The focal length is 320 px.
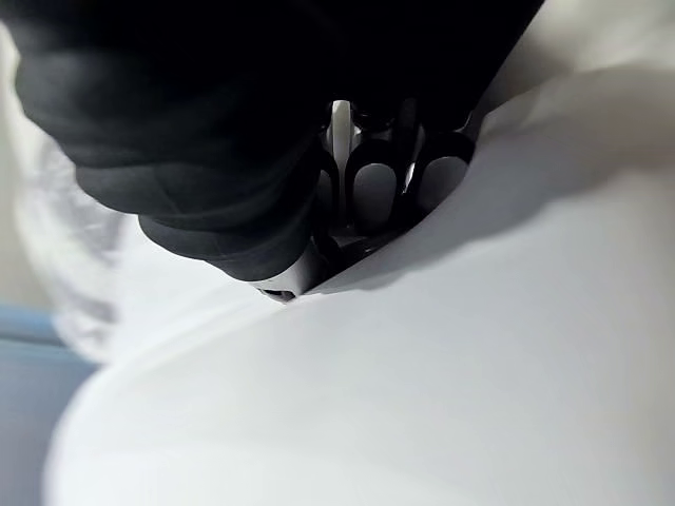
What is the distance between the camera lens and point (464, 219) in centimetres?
7.1

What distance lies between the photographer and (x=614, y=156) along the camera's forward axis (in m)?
0.065

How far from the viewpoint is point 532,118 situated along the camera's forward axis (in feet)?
0.254

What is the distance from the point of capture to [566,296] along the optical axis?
0.059 m

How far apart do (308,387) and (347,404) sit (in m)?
0.010

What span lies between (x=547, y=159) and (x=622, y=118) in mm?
18

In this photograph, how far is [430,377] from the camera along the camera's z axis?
0.061 meters

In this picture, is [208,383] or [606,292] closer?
[606,292]

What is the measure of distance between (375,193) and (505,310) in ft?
0.124

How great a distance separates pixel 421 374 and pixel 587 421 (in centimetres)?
2.6

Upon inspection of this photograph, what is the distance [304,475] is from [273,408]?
0.016 metres

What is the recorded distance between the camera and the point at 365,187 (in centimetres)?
7.5

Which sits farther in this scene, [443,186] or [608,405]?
[443,186]

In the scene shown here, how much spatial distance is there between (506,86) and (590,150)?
3.1 cm

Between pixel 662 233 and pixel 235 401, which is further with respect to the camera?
pixel 235 401

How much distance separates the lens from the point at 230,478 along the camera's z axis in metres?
0.066

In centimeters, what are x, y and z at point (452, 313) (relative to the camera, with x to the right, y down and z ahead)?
(2.5, 1.0, 6.5)

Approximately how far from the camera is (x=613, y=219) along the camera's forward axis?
0.197ft

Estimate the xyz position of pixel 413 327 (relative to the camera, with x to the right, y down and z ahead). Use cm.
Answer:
(1.8, 1.3, 6.7)

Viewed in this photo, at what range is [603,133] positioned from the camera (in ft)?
0.224

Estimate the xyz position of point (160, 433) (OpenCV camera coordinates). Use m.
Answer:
(-0.044, 0.045, 0.083)
